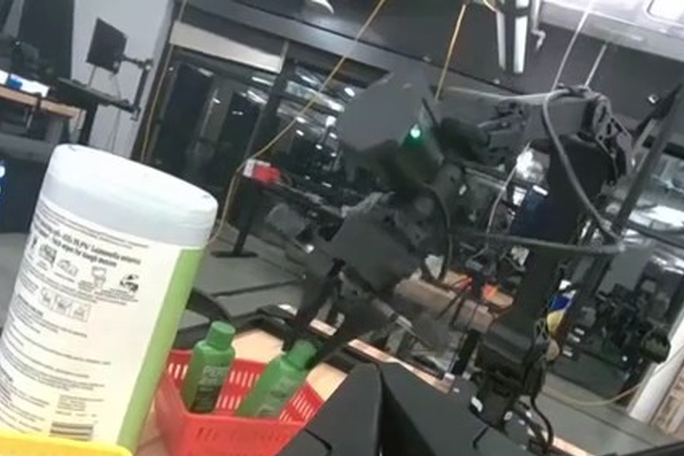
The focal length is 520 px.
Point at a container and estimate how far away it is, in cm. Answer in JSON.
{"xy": [123, 224], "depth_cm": 30.3}
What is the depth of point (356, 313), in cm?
42.1
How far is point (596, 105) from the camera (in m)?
0.554
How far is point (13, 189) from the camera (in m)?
3.182
